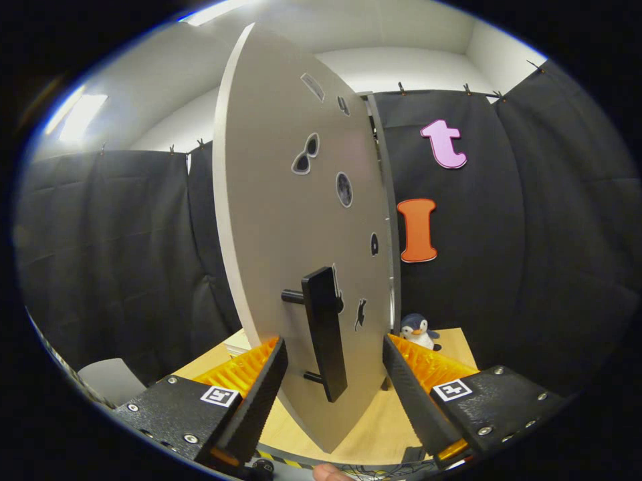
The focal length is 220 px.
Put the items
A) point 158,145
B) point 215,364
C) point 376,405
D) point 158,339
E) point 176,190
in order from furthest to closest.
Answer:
point 158,145, point 176,190, point 158,339, point 215,364, point 376,405

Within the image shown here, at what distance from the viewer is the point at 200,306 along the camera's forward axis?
3.364ft

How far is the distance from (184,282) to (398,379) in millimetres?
1207

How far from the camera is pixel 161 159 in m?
0.975

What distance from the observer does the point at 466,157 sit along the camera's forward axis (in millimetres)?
678

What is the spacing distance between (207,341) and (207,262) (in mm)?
516

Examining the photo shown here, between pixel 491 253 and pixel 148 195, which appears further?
pixel 148 195

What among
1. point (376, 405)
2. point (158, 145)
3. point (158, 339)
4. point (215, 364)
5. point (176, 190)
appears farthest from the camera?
point (158, 145)

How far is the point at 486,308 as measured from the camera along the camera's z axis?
2.235 ft

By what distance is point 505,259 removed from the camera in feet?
2.098

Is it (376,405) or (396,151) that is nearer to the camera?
(376,405)

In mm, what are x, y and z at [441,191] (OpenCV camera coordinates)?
(463, -225, 742)

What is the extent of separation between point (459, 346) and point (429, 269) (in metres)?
0.368

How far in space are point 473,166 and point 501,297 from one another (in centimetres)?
62.9

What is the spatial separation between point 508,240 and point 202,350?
1617 millimetres

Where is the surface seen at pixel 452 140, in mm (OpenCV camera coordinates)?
(532, -481, 693)

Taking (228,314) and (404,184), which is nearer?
(404,184)

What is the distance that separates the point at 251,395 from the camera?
0.234ft

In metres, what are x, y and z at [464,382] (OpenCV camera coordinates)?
(0.062, 0.070, 0.059)

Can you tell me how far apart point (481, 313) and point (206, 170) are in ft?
5.162

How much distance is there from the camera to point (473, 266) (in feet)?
2.317

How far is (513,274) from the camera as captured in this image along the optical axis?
0.622 meters

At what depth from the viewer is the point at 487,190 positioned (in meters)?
0.657
